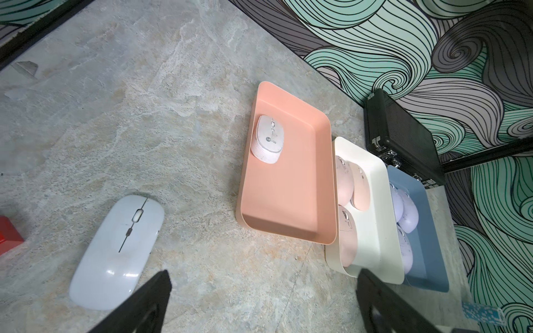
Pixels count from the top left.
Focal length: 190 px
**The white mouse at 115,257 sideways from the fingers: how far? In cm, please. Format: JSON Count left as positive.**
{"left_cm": 15.2}

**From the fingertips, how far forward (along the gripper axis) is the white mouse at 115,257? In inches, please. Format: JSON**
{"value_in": 2.8}

